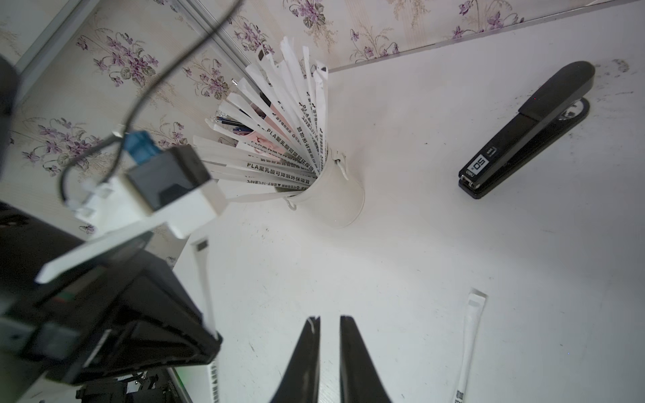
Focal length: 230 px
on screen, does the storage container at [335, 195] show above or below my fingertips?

above

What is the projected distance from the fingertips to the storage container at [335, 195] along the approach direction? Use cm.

20.6 centimetres

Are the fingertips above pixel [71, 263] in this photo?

no

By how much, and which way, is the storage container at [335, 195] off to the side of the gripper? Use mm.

right: 12 millimetres

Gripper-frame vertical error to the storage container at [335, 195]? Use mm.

down: 40 millimetres

